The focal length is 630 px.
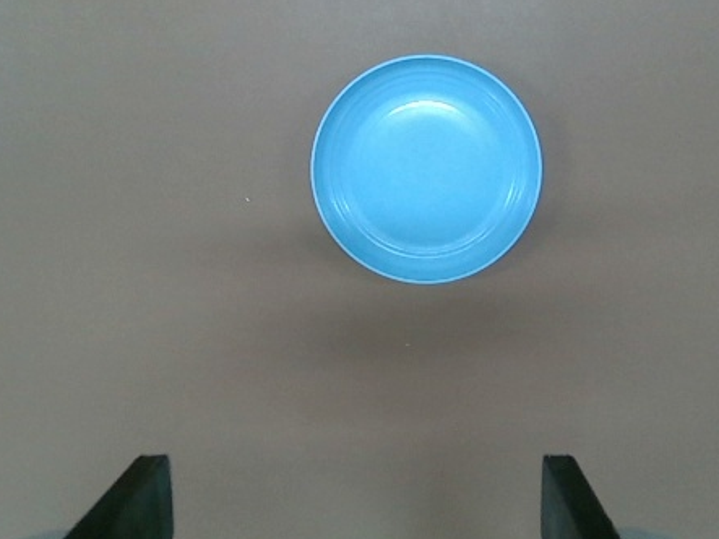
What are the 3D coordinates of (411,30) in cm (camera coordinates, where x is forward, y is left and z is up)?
(52.2, -4.4, 20.4)

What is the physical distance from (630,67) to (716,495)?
0.434 metres

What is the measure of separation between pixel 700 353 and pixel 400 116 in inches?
14.25

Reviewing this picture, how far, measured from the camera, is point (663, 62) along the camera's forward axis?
50.9 cm

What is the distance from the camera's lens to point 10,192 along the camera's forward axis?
601mm

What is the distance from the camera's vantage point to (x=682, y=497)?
625 millimetres

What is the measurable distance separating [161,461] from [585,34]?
1.615 ft

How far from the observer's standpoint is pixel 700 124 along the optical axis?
0.521m

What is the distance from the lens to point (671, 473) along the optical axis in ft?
2.032

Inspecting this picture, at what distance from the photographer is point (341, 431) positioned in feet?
2.081

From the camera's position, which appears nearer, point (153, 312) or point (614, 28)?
point (614, 28)

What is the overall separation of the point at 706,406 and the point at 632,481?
0.345 feet

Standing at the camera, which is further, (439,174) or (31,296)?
(31,296)

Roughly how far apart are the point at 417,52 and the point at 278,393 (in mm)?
348

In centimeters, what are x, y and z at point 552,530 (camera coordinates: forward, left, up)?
(14.2, -4.3, -5.8)

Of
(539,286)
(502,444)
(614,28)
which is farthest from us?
(502,444)

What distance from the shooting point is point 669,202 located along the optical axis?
1.784ft

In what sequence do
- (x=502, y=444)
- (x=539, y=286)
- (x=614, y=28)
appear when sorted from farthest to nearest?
(x=502, y=444), (x=539, y=286), (x=614, y=28)

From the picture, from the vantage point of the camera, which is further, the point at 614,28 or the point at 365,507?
the point at 365,507

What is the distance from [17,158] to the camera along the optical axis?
59.1 centimetres

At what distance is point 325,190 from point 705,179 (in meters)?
0.337

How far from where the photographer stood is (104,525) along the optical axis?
0.124 metres

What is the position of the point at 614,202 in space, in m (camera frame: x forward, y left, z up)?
(0.549, -0.229, 0.061)
